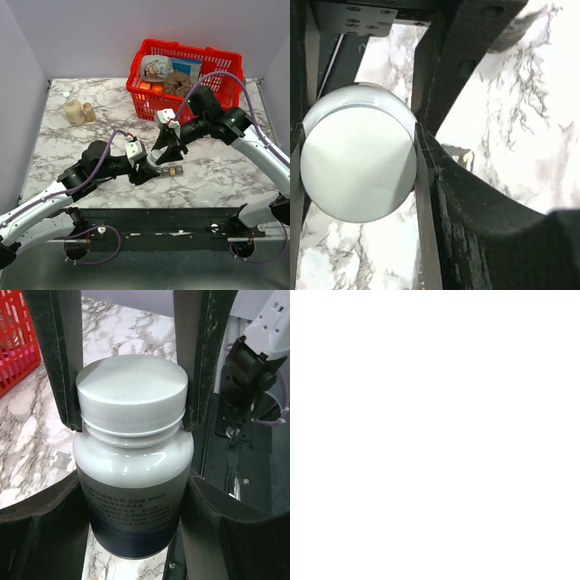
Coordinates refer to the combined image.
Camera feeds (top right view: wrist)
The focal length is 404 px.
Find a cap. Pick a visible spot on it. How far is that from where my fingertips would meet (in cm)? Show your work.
Where the fingertips would meet: pixel (361, 140), depth ≈ 14.9 cm
Cap: pixel (358, 165), depth ≈ 13.1 cm
Ahead = object depth - fingertip depth = 13.1 - 14.9 = -1.8 cm
Right of the fingertips ≈ 0.0 cm
Down from the fingertips ≈ 0.6 cm
Straight-line distance = √(ahead² + right² + down²) = √((-1.8)² + 0.0² + 0.6²) = 1.9 cm
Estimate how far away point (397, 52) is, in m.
0.494
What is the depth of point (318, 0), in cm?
17.0
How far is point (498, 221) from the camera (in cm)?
6.9
